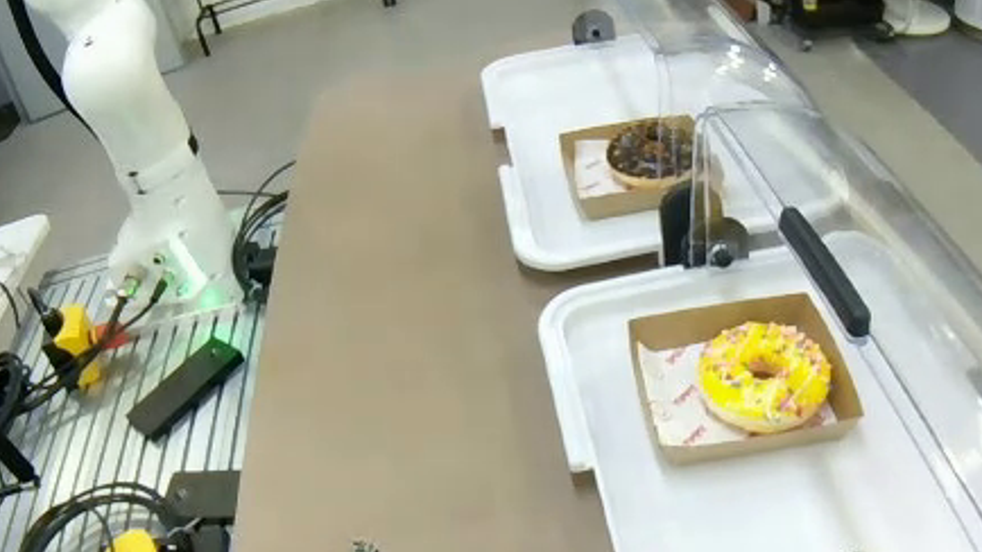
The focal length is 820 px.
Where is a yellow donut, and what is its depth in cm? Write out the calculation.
Position in the image: (761, 372)
Endpoints: (700, 377), (831, 377)
Size in pixels = 831 - 700 = 131 px
True size ≈ 9.2 cm
Depth = focal length * true size / size in pixels = 820 * 9.2 / 131 = 57.6 cm
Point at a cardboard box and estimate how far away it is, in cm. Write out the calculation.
Position in the image: (675, 331)
Endpoints: (639, 394), (843, 362)
Size in pixels = sqrt((843 - 639)^2 + (394 - 362)^2) = 206 px
True size ≈ 14.9 cm
Depth = focal length * true size / size in pixels = 820 * 14.9 / 206 = 59.3 cm
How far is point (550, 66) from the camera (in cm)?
100.0
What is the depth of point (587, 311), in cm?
65.3
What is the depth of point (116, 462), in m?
0.829
